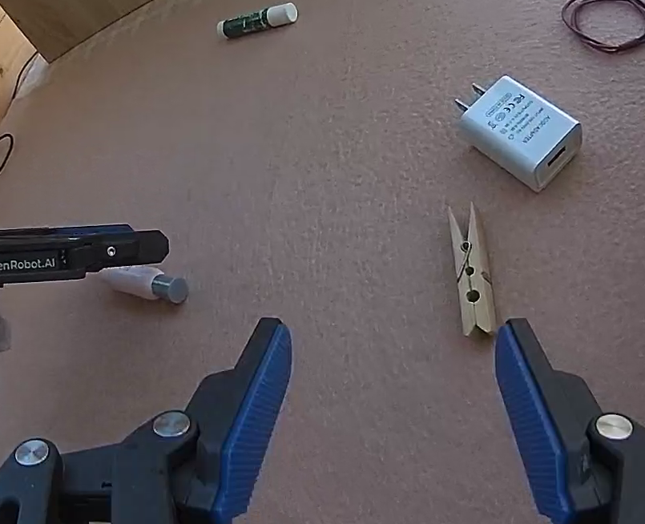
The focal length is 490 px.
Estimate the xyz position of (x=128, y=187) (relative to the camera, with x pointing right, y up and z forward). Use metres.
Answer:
(-0.152, 0.054, 0.363)

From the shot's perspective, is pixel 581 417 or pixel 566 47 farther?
pixel 566 47

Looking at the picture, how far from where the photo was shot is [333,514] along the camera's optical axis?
202mm

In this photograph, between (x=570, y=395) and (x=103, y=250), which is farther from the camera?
(x=103, y=250)

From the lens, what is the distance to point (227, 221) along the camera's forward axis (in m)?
0.29

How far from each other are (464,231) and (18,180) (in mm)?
508

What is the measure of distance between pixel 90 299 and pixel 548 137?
31.7 centimetres

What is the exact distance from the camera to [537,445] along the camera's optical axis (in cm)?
8.0

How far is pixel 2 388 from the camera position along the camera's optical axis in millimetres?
367

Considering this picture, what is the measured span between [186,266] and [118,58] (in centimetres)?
31.8

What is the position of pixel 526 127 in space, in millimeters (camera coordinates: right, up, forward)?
(88, 58, 198)

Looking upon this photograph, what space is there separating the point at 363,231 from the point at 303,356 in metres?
0.07

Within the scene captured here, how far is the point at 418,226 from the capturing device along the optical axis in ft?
0.76

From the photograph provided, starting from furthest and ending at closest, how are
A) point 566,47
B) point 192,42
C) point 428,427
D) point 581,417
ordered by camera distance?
1. point 192,42
2. point 566,47
3. point 428,427
4. point 581,417

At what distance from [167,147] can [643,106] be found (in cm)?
31.9

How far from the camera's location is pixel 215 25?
0.40 m

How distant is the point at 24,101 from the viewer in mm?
599

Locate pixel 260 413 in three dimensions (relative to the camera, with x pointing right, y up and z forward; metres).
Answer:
(-0.013, -0.030, 0.095)

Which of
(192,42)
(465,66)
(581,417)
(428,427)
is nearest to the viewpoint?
(581,417)

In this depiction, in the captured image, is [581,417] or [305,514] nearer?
[581,417]

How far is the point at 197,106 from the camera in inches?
14.16

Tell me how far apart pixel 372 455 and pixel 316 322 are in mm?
70

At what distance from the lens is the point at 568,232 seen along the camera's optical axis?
196mm
